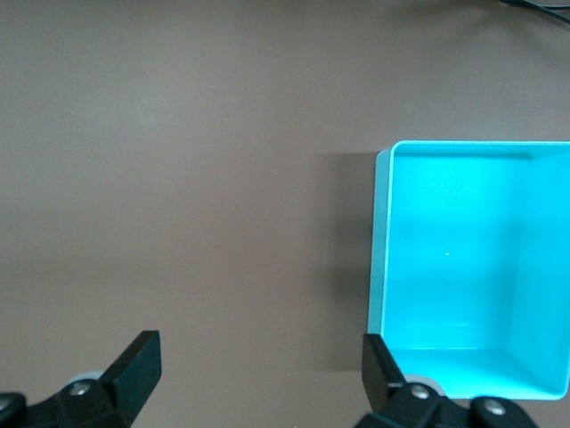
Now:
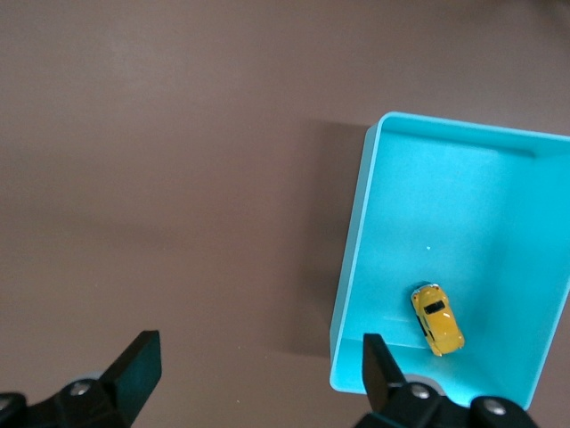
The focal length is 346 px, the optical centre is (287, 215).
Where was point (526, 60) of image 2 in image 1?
[509, 76]
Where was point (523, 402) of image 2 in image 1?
[561, 387]
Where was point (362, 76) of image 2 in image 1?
[367, 108]
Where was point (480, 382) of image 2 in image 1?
[516, 373]
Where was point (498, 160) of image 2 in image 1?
[499, 166]
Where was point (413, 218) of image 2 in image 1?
[430, 227]
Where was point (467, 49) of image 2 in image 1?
[456, 73]
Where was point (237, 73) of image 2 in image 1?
[255, 120]
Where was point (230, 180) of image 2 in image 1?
[259, 215]
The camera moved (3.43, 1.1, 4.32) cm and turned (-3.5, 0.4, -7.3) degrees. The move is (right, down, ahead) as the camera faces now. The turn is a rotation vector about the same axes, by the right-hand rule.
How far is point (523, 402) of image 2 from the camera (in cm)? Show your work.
Match in image 1: (561, 387)
Lens distortion: small
Corrected for the turn = (561, 387) rotated by (3.5, -0.4, 7.3) degrees = (527, 392)
Disparity in y = 392 - 402 = -10 px
Pixels from centre = 392 - 215 = 177 px
Depth = (focal length × move down - pixels from centre × move ahead) / disparity = (346 × 1.1 - 177 × 4.32) / (-10) = (380.6 - 764.64) / (-10) = -384.04 / (-10) = 38.4 cm
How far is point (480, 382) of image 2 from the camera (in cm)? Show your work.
Match in image 1: (516, 373)
Lens distortion: small
Corrected for the turn = (516, 373) rotated by (3.5, -0.4, 7.3) degrees = (486, 374)
Disparity in y = 374 - 382 = -8 px, too small to triangulate
Depth ≈ 45.5 cm
